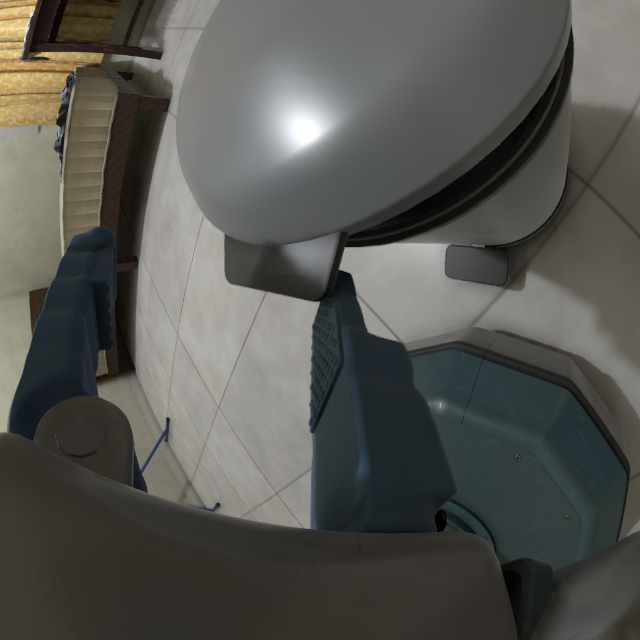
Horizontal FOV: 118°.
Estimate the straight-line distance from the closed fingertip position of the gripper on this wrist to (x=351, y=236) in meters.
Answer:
0.04

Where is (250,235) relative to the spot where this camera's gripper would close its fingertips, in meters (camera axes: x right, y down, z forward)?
(-0.030, -0.026, -0.015)

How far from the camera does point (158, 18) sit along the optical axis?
108.6 cm

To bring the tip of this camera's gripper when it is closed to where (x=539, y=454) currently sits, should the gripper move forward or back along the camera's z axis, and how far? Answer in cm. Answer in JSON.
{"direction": "forward", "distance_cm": 8.2}

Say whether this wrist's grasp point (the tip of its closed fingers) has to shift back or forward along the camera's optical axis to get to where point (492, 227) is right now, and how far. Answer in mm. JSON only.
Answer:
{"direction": "forward", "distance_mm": 40}

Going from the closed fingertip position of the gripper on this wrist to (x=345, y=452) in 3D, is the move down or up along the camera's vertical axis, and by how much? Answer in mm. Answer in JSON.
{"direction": "down", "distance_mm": 37}

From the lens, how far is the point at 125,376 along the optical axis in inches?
86.02

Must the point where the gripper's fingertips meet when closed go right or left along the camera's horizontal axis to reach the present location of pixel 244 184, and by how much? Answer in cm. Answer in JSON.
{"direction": "left", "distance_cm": 2.9}

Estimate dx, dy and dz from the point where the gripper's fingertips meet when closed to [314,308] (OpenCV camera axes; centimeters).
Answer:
(-1.2, -1.5, 52.9)

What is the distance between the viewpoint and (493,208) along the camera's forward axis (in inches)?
5.28

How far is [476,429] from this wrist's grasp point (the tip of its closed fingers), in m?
0.23

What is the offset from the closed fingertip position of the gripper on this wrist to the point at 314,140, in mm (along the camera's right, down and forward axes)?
(-2, -44, -62)

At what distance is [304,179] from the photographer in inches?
3.61

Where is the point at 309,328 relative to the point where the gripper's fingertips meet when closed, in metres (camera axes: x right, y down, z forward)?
(-0.023, 0.029, 0.553)

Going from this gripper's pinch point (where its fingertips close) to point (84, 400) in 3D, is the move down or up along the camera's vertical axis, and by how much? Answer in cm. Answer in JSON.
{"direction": "down", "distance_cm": 2.6}

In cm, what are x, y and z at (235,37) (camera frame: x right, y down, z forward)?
(-3.6, -11.9, 8.9)

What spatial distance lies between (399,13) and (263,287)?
0.376 feet

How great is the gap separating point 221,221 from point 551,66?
14.6 centimetres

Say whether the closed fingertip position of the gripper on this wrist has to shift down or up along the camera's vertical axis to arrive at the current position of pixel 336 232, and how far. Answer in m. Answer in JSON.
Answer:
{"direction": "up", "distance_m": 0.020}

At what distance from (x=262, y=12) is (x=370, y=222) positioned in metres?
0.10
